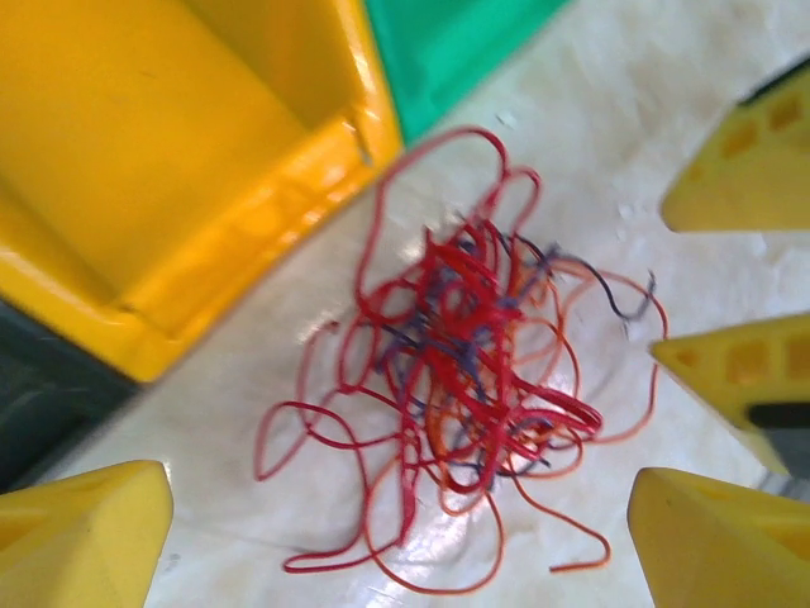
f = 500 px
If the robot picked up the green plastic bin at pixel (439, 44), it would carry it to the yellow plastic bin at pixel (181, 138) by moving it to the left in the frame.
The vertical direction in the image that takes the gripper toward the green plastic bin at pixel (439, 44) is up.
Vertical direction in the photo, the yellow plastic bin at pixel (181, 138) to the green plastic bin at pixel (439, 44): up.
